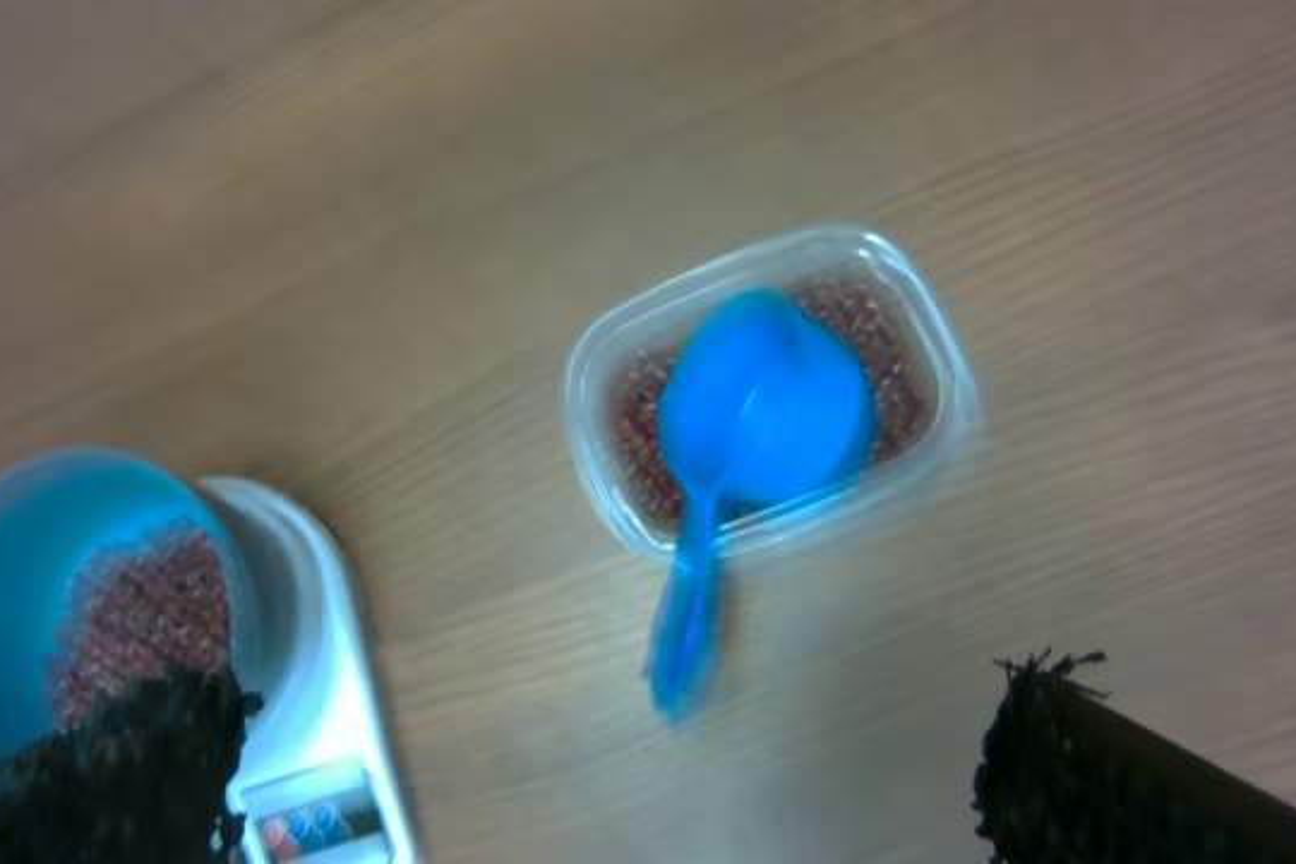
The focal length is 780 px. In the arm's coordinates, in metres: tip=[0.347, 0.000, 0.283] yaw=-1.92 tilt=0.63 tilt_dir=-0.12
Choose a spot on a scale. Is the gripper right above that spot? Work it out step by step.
Scale: pixel (310, 788)
Where the gripper would land: (725, 608)
Error right in the image ≈ -0.202 m
Error up in the image ≈ -0.088 m
Image right, in the arm's axes = (cos(yaw), sin(yaw)) = (cos(-1.92), sin(-1.92)) = (-0.342, -0.940)
Image up, in the arm's axes = (-sin(yaw), cos(yaw)) = (0.940, -0.342)
Move = error right × image right + error up × image up = -0.202 × (-0.342, -0.940) + (-0.088) × (0.940, -0.342) = (-0.014, 0.220) m
Target = tip + move = (0.347, 0.000) + (-0.014, 0.220) = (0.333, 0.220) m
Length of the move = √((-0.014)² + 0.220²) = 0.220 m
Lined up (within 0.02 m)? 0.220 ≥ 0.02, so no
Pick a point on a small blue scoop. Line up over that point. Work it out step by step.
Small blue scoop: pixel (764, 399)
Where the gripper would land: (725, 608)
Error right in the image ≈ 0.020 m
Error up in the image ≈ 0.082 m
Image right, in the arm's axes = (cos(yaw), sin(yaw)) = (cos(-1.92), sin(-1.92)) = (-0.342, -0.940)
Image up, in the arm's axes = (-sin(yaw), cos(yaw)) = (0.940, -0.342)
Move = error right × image right + error up × image up = 0.020 × (-0.342, -0.940) + 0.082 × (0.940, -0.342) = (0.070, -0.047) m
Target = tip + move = (0.347, 0.000) + (0.070, -0.047) = (0.417, -0.047) m
Length of the move = √(0.070² + (-0.047)²) = 0.084 m
Lined up to begin with (within 0.02 m)? 0.084 ≥ 0.02, so no
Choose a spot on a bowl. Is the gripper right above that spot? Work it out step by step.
Bowl: pixel (87, 500)
Where the gripper would land: (725, 608)
Error right in the image ≈ -0.302 m
Error up in the image ≈ 0.049 m
Image right, in the arm's axes = (cos(yaw), sin(yaw)) = (cos(-1.92), sin(-1.92)) = (-0.342, -0.940)
Image up, in the arm's axes = (-sin(yaw), cos(yaw)) = (0.940, -0.342)
Move = error right × image right + error up × image up = -0.302 × (-0.342, -0.940) + 0.049 × (0.940, -0.342) = (0.149, 0.267) m
Target = tip + move = (0.347, 0.000) + (0.149, 0.267) = (0.496, 0.267) m
Length of the move = √(0.149² + 0.267²) = 0.306 m
Lined up (within 0.02 m)? 0.306 ≥ 0.02, so no
